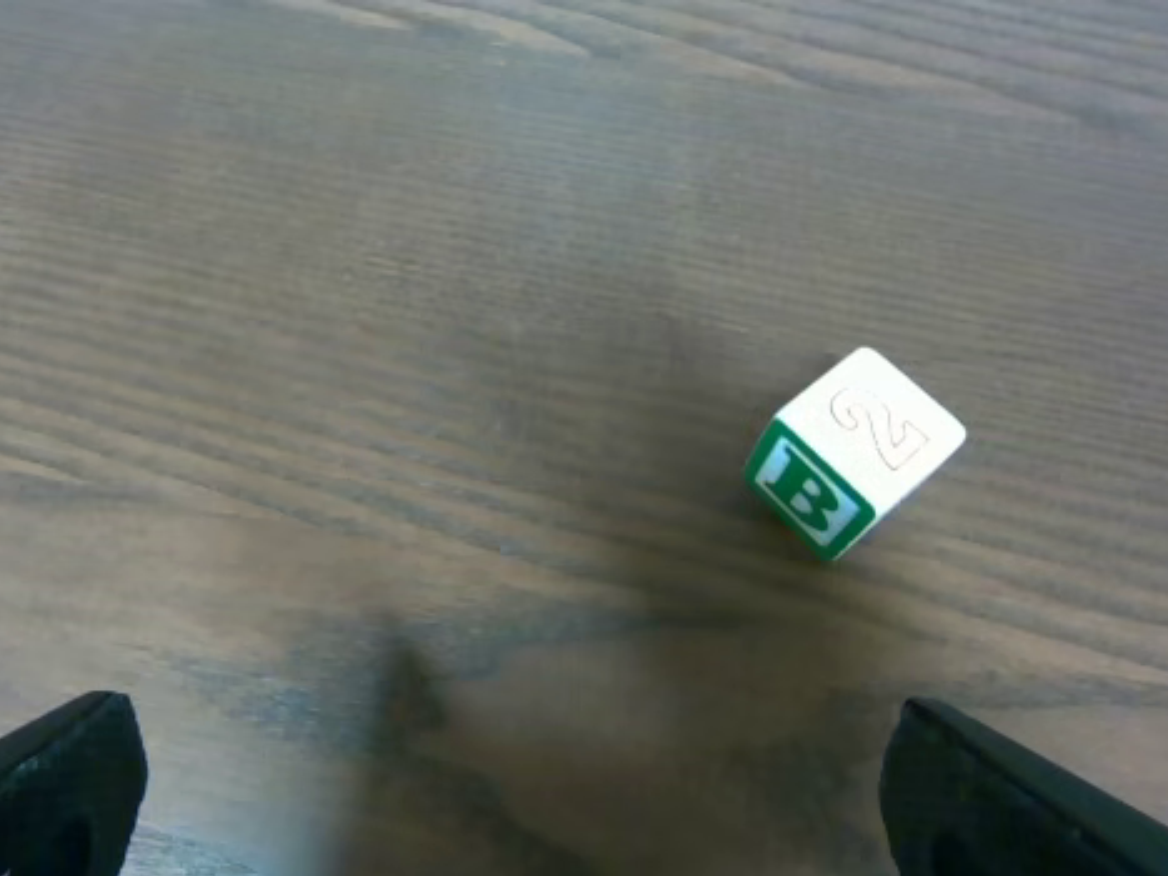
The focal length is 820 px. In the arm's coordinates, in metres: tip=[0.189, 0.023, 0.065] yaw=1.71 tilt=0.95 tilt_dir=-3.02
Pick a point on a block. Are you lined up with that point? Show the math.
Block: pixel (859, 439)
Spot straight below the gripper: (491, 802)
Offset right in the image ~ 0.076 m
Offset up in the image ~ 0.069 m
Image right, in the arm's axes = (cos(yaw), sin(yaw)) = (cos(1.71), sin(1.71)) = (-0.139, 0.990)
Image up, in the arm's axes = (-sin(yaw), cos(yaw)) = (-0.990, -0.139)
Move = offset right * image right + offset up * image up = 0.076 * (-0.139, 0.990) + 0.069 * (-0.990, -0.139) = (-0.079, 0.066) m
Goal = tip + move = (0.189, 0.023) + (-0.079, 0.066) = (0.110, 0.089) m
Distance to move = sqrt((-0.079)**2 + 0.066**2) = 0.103 m
Lined up (within 0.02 m)? 0.103 >= 0.02, so no
